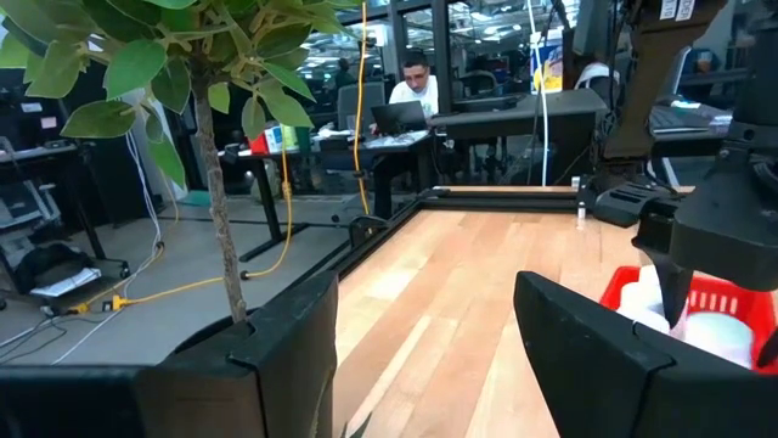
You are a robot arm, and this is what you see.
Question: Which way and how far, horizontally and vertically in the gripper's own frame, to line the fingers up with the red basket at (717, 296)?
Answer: 0.285 m right / 0.129 m down

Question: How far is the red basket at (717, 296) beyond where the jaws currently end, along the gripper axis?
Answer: 0.215 m

